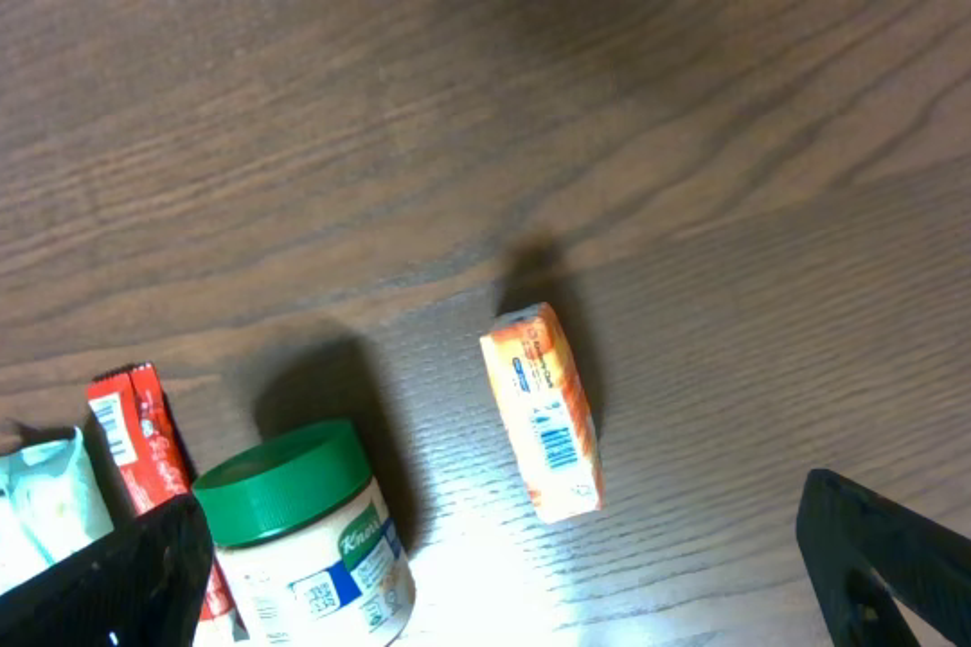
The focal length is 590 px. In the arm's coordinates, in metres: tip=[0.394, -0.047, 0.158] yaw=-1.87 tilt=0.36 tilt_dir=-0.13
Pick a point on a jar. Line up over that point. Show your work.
Jar: pixel (308, 549)
Spot straight below the gripper: (510, 395)
Gap right in the image: about -0.072 m
Gap up in the image: about -0.056 m
Image right, in the arm's axes = (cos(yaw), sin(yaw)) = (cos(-1.87), sin(-1.87)) = (-0.295, -0.956)
Image up, in the arm's axes = (-sin(yaw), cos(yaw)) = (0.956, -0.295)
Move = gap right * image right + gap up * image up = -0.072 * (-0.295, -0.956) + (-0.056) * (0.956, -0.295) = (-0.032, 0.085) m
New position = tip + move = (0.394, -0.047) + (-0.032, 0.085) = (0.362, 0.038) m
Length of the move = sqrt((-0.032)^2 + 0.085^2) = 0.091 m
Lined up before the move (within 0.02 m)? 0.091 >= 0.02, so no
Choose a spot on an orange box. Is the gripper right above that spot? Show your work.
Orange box: pixel (533, 374)
Spot straight below the gripper: (510, 395)
Gap right in the image: about 0.008 m
Gap up in the image: about 0.008 m
Image right, in the arm's axes = (cos(yaw), sin(yaw)) = (cos(-1.87), sin(-1.87)) = (-0.295, -0.956)
Image up, in the arm's axes = (-sin(yaw), cos(yaw)) = (0.956, -0.295)
Move = gap right * image right + gap up * image up = 0.008 * (-0.295, -0.956) + 0.008 * (0.956, -0.295) = (0.005, -0.010) m
New position = tip + move = (0.394, -0.047) + (0.005, -0.010) = (0.399, -0.057) m
Length of the move = sqrt(0.005^2 + (-0.010)^2) = 0.011 m
Lined up (within 0.02 m)? 0.011 < 0.02, so yes
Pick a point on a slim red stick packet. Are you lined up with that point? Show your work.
Slim red stick packet: pixel (124, 392)
Spot straight below the gripper: (510, 395)
Gap right in the image: about -0.180 m
Gap up in the image: about -0.013 m
Image right, in the arm's axes = (cos(yaw), sin(yaw)) = (cos(-1.87), sin(-1.87)) = (-0.295, -0.956)
Image up, in the arm's axes = (-sin(yaw), cos(yaw)) = (0.956, -0.295)
Move = gap right * image right + gap up * image up = -0.180 * (-0.295, -0.956) + (-0.013) * (0.956, -0.295) = (0.041, 0.176) m
New position = tip + move = (0.394, -0.047) + (0.041, 0.176) = (0.435, 0.129) m
Length of the move = sqrt(0.041^2 + 0.176^2) = 0.181 m
Lined up (within 0.02 m)? 0.181 >= 0.02, so no
